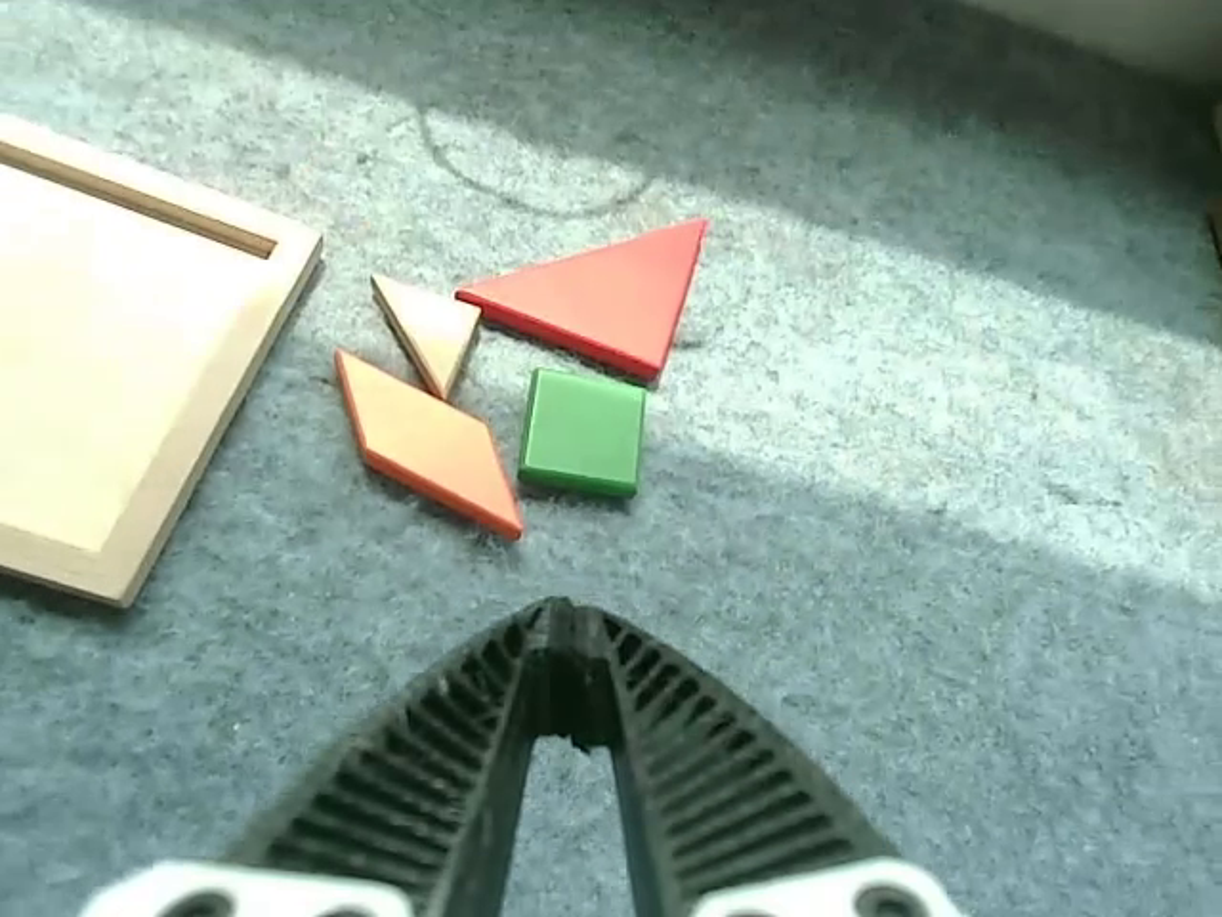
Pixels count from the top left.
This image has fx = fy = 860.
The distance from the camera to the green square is 10 inches.
